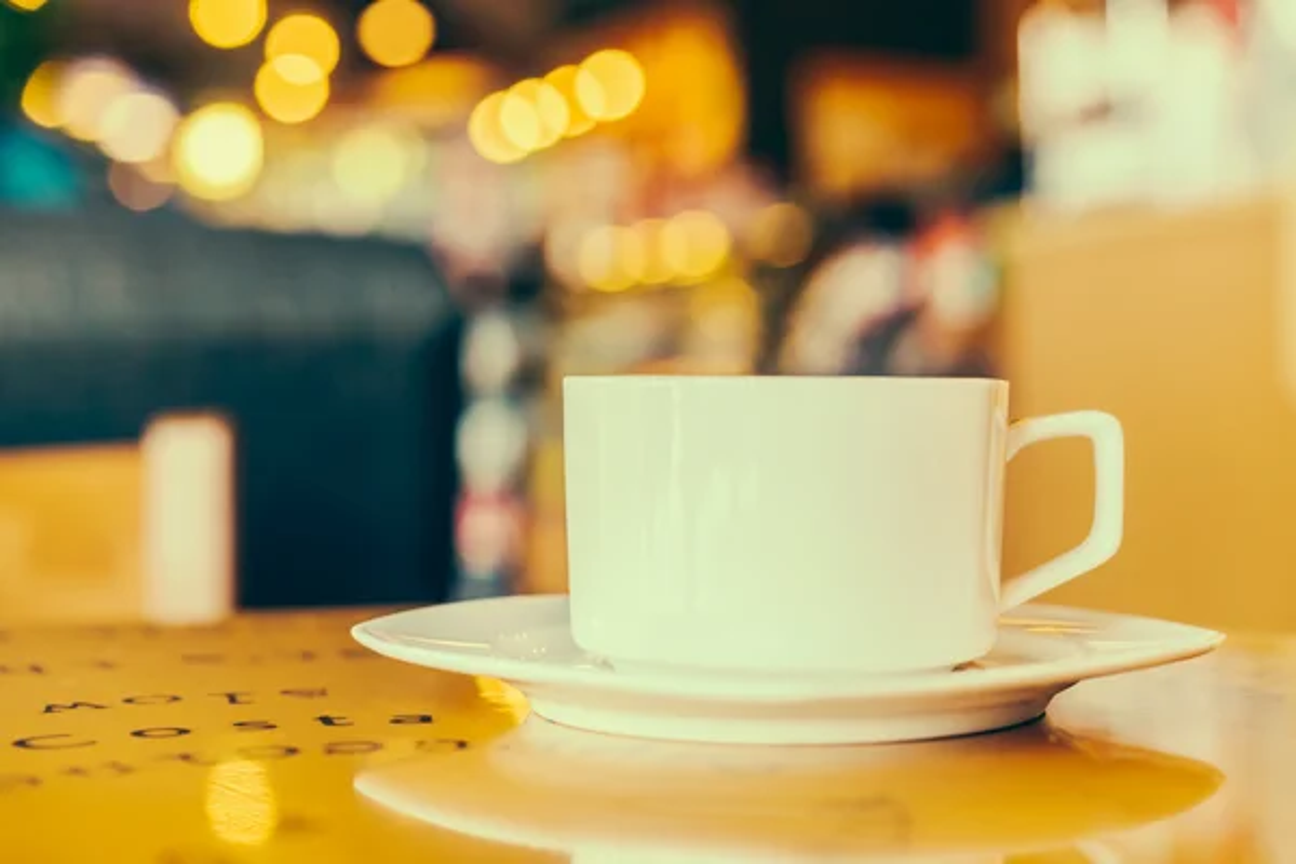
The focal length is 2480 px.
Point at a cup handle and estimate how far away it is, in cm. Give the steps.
Pixel: (1102, 500)
Edge pixels: (1057, 586), (1094, 411)
Size in pixels = sqrt((1094 - 1057)^2 + (586 - 411)^2) = 179 px
True size ≈ 3.5 cm
Depth = focal length * true size / size in pixels = 2480 * 3.5 / 179 = 48.5 cm
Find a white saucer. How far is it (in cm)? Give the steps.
Pixel: (780, 700)
Edge pixels: (353, 629), (1208, 649)
Size in pixels = sqrt((1208 - 353)^2 + (649 - 629)^2) = 855 px
True size ≈ 15.0 cm
Depth = focal length * true size / size in pixels = 2480 * 15.0 / 855 = 43.5 cm
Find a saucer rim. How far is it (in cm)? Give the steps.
Pixel: (800, 685)
Edge pixels: (353, 633), (1215, 646)
Size in pixels = sqrt((1215 - 353)^2 + (646 - 633)^2) = 862 px
True size ≈ 14.8 cm
Depth = focal length * true size / size in pixels = 2480 * 14.8 / 862 = 42.6 cm
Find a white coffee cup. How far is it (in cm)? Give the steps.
Pixel: (806, 519)
Edge pixels: (569, 528), (1122, 510)
Size in pixels = sqrt((1122 - 569)^2 + (528 - 510)^2) = 553 px
True size ≈ 9.9 cm
Depth = focal length * true size / size in pixels = 2480 * 9.9 / 553 = 44.4 cm
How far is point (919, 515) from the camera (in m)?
0.446
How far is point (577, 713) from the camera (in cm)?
44.3
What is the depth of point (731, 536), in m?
0.441
